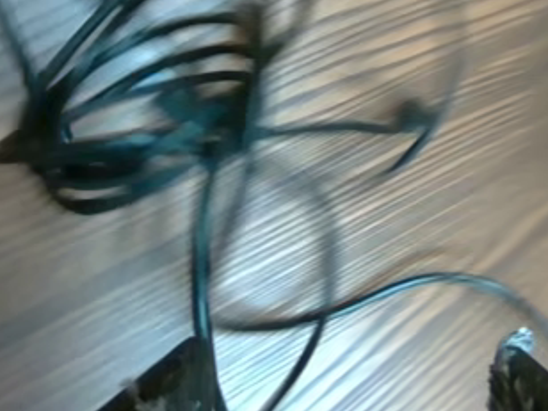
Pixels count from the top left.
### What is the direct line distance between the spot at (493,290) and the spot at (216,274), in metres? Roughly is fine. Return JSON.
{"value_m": 0.17}

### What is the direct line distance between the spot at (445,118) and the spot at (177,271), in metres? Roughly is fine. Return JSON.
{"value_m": 0.16}

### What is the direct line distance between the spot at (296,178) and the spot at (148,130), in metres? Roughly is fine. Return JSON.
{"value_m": 0.07}

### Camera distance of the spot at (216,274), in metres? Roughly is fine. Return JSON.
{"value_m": 0.28}

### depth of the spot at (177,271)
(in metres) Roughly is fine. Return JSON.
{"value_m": 0.28}

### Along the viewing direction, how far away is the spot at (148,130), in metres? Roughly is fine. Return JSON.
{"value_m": 0.26}

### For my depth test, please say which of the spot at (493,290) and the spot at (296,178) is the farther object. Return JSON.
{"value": "spot at (493,290)"}

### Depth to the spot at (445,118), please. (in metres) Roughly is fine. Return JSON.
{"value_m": 0.30}

